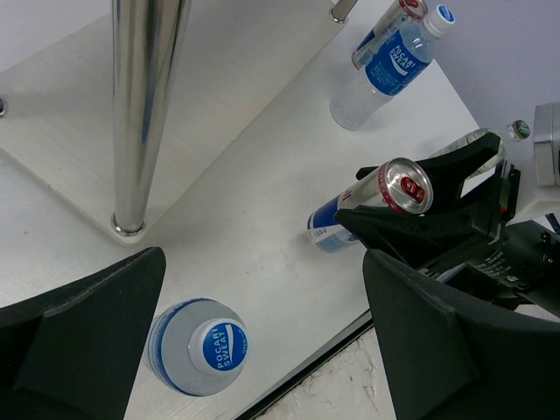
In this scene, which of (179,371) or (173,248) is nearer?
(179,371)

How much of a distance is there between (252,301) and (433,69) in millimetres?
630

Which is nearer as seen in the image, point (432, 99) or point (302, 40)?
point (302, 40)

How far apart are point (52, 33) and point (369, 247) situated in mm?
444

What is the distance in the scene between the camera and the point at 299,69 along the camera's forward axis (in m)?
0.465

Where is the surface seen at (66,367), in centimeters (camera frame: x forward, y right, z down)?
(8.1, -5.0, 3.7)

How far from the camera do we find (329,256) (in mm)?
466

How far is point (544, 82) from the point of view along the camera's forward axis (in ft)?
2.080

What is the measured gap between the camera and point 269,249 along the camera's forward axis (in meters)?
0.435

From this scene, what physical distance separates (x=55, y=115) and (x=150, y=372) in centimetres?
26.6

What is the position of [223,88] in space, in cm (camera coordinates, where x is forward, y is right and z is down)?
(40.5, -6.2, -15.0)

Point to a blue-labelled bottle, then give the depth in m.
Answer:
(201, 348), 0.178 m

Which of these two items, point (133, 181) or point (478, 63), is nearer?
point (133, 181)

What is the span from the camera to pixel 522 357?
0.054 metres

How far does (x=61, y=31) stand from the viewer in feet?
1.358

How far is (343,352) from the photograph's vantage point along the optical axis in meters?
0.430

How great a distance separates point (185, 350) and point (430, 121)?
2.069 feet

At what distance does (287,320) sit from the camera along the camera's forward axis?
0.414 m
